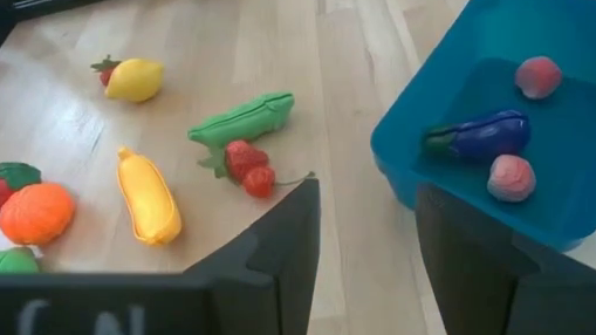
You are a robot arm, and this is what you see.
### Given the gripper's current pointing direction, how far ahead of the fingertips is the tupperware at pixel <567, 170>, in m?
~0.147 m.

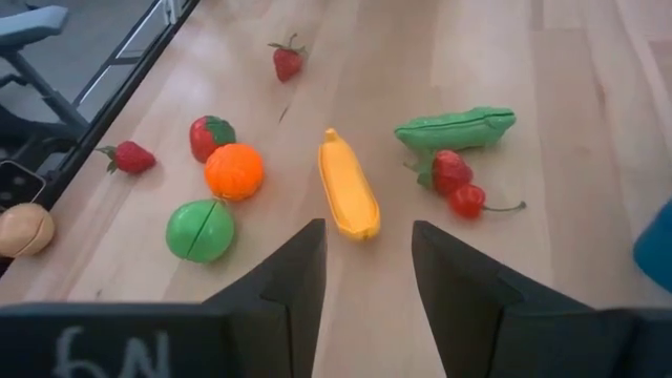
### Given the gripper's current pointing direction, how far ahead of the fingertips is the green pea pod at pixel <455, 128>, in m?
~0.176 m.

